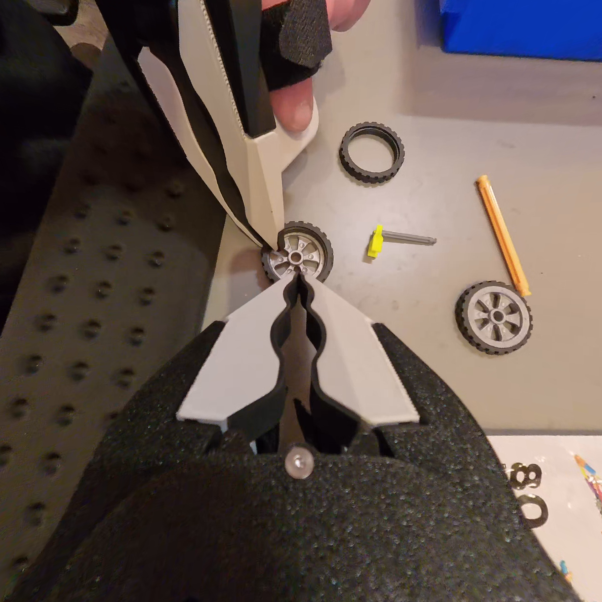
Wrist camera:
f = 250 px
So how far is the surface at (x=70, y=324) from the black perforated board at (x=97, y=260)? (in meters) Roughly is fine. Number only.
0.04
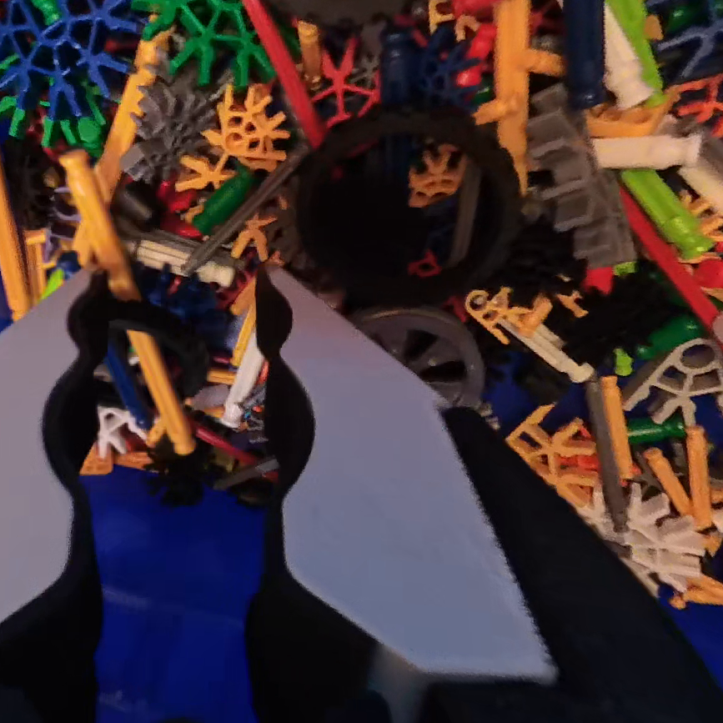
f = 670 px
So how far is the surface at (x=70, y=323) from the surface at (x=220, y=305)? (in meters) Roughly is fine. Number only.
0.06
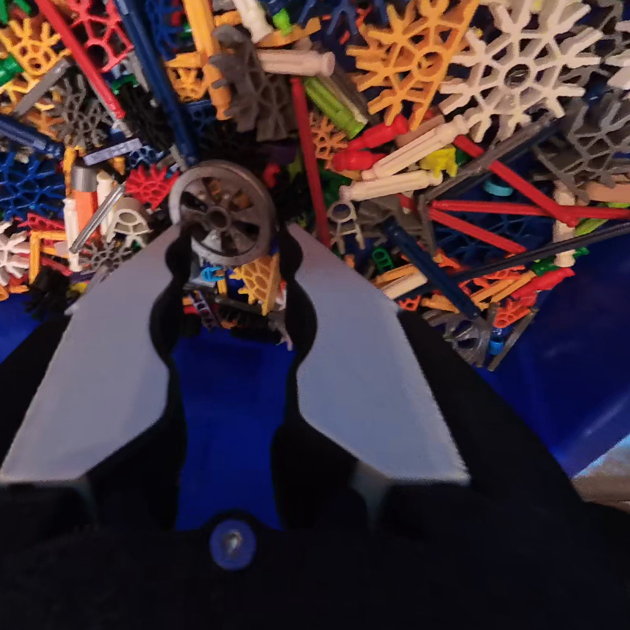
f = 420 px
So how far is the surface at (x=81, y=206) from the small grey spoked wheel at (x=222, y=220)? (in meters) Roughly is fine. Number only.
0.06
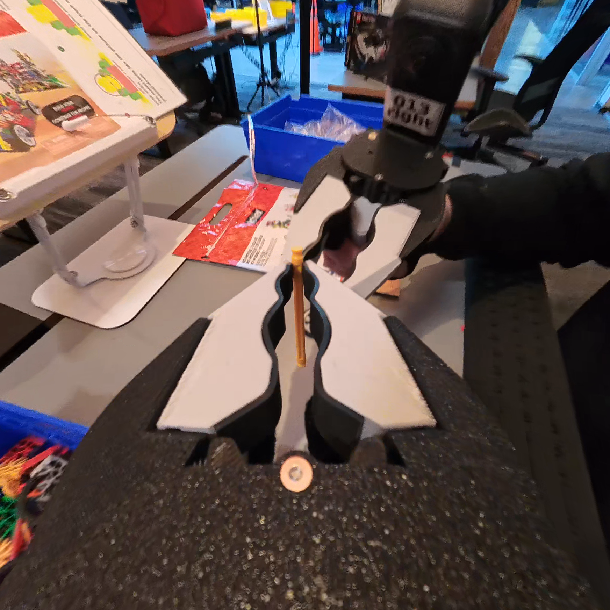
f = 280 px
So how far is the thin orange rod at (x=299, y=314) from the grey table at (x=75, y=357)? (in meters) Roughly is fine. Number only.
0.33
